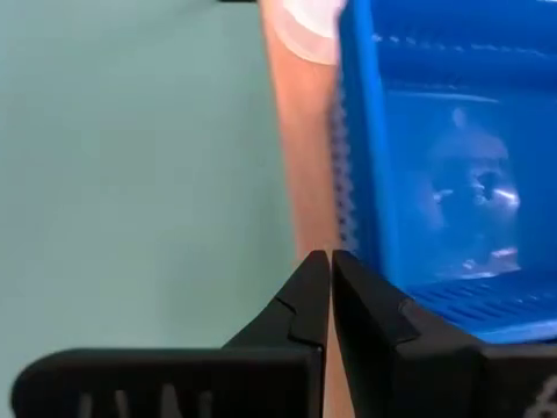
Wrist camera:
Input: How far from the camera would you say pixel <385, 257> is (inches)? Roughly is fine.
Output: 4 inches
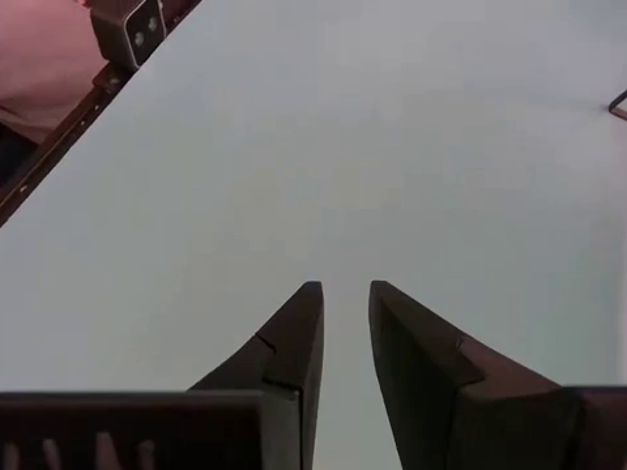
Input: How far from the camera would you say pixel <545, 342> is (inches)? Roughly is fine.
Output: 12 inches
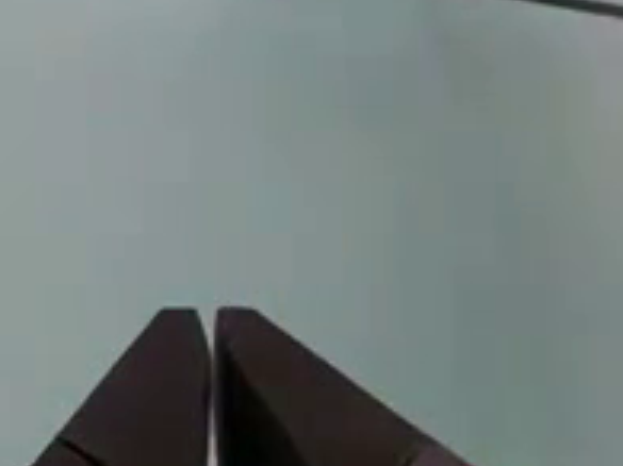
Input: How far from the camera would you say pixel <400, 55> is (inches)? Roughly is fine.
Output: 17 inches
